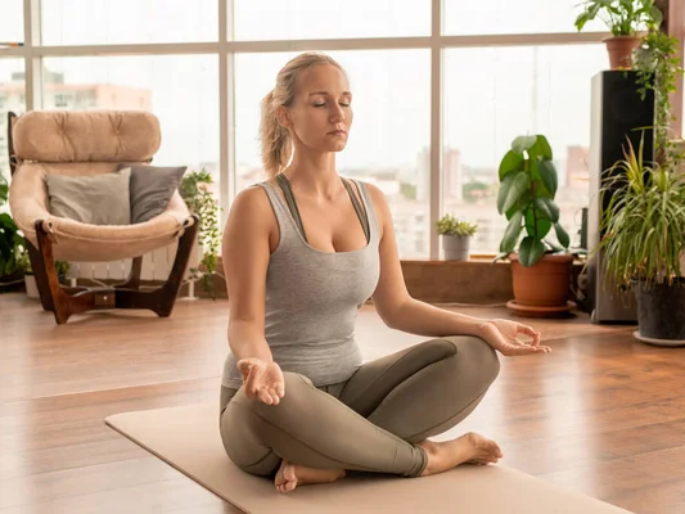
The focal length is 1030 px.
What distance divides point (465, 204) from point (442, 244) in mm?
309

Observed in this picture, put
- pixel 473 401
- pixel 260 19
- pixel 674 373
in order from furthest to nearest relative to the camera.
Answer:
pixel 260 19 > pixel 674 373 > pixel 473 401

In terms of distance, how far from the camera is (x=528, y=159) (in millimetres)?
5314

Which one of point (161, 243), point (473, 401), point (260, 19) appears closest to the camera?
point (473, 401)

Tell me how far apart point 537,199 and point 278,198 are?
3079 millimetres

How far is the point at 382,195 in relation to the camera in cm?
258

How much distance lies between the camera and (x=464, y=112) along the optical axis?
19.5ft

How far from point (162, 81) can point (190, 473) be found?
165 inches

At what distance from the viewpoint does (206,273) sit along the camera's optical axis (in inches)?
231

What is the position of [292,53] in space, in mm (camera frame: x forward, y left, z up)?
(6041, 295, 1197)

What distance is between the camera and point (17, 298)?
19.2ft

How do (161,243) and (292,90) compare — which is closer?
(292,90)

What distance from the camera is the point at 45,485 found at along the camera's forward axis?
243cm

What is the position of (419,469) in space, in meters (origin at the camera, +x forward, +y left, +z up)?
(2.37, -0.18, -0.49)

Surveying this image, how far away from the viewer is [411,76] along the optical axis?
5.98 m

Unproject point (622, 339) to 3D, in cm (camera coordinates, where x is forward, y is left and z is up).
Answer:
(456, -124, -37)

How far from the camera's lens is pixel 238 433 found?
2241 mm

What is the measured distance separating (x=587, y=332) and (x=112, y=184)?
2.58m

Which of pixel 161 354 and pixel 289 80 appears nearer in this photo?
pixel 289 80

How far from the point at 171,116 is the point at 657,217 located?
318 centimetres

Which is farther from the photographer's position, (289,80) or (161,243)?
(161,243)

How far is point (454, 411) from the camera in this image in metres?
2.33

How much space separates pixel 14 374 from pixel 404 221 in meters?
2.81
